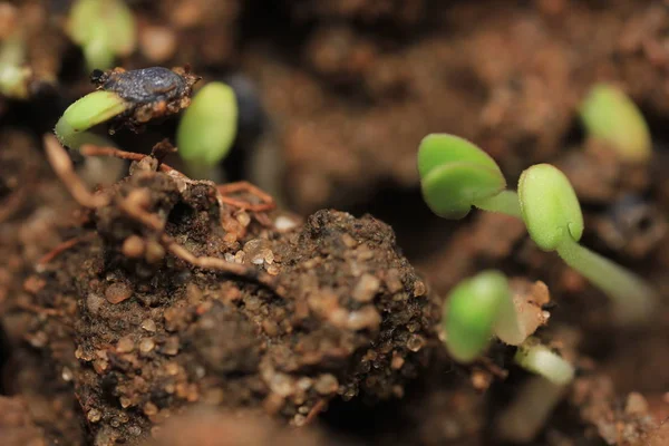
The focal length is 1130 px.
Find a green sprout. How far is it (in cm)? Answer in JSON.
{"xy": [532, 205], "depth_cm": 4.0}
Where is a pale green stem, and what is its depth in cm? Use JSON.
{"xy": [611, 281], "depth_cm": 4.6}
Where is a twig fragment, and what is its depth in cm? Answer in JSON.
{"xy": [188, 255], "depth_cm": 3.8}
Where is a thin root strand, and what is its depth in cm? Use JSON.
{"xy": [70, 175], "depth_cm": 3.7}
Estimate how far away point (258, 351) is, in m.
0.04
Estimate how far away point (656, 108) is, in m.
0.05
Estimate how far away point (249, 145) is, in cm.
5.3
